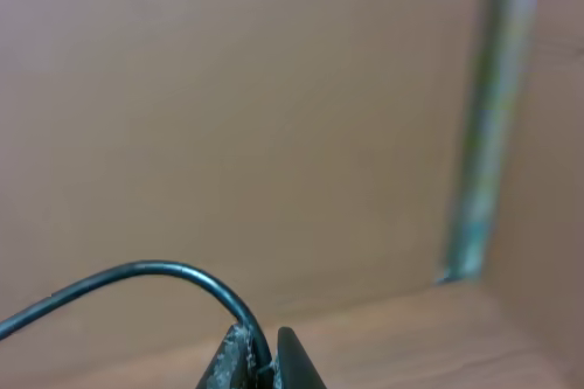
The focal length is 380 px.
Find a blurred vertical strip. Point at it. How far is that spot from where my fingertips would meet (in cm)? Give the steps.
Where the fingertips would meet: pixel (271, 345), depth ≈ 9.5 cm
Blurred vertical strip: pixel (491, 137), depth ≈ 58.7 cm
Ahead = object depth - fingertip depth = 58.7 - 9.5 = 49.2 cm
Right of the fingertips ≈ 34.2 cm
Down from the fingertips ≈ -14.2 cm
Straight-line distance = √(ahead² + right² + down²) = √(49.2² + 34.2² + (-14.2)²) = 61.6 cm
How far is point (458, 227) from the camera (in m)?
0.674
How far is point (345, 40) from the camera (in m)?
0.478
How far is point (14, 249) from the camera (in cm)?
55.6
